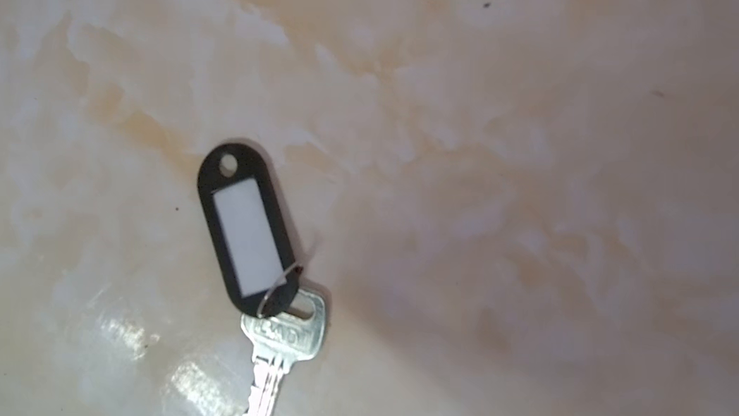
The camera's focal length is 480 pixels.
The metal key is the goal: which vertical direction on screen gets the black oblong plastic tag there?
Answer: down
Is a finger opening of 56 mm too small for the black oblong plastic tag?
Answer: No
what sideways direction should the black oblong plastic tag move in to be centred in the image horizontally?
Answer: right
